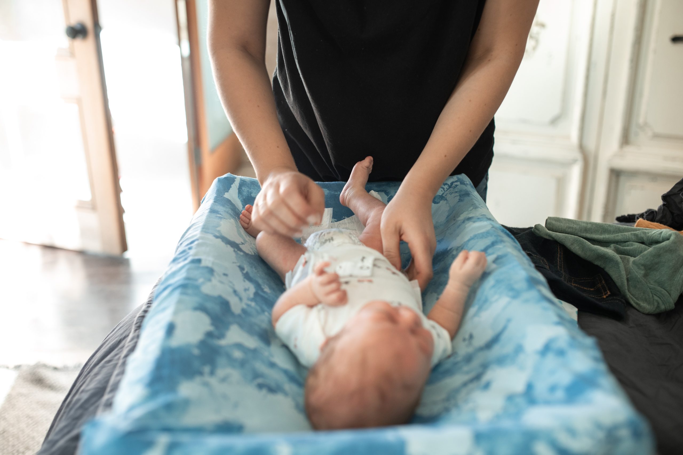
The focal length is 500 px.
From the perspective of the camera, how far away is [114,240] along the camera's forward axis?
249 cm

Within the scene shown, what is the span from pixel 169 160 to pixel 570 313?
302cm

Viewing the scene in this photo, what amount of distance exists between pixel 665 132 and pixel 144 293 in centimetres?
228

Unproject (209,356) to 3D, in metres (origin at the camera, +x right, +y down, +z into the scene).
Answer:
(-0.15, 0.14, 0.55)

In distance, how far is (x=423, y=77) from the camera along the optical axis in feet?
3.00

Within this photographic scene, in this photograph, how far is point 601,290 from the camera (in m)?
0.96

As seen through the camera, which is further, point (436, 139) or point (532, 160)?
point (532, 160)

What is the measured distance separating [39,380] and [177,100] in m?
2.11

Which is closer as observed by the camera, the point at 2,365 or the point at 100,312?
the point at 2,365

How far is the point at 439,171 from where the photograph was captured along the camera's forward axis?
0.83 m

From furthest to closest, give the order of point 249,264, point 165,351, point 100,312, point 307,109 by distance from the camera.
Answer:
point 100,312, point 307,109, point 249,264, point 165,351

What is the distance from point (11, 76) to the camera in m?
2.40

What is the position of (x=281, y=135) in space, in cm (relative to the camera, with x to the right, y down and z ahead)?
(-11, -16, 89)

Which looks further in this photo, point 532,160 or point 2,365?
point 532,160

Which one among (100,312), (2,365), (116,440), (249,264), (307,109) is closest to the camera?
(116,440)

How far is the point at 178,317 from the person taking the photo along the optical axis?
1.88 feet

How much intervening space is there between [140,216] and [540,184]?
2.23m

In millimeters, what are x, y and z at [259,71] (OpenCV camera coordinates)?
(-153, -294, 947)

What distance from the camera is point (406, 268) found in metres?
0.92

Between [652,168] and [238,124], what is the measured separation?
75.4 inches

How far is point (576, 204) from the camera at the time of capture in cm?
229

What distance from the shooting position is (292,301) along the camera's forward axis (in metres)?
0.75

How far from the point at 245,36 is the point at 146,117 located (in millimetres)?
2707
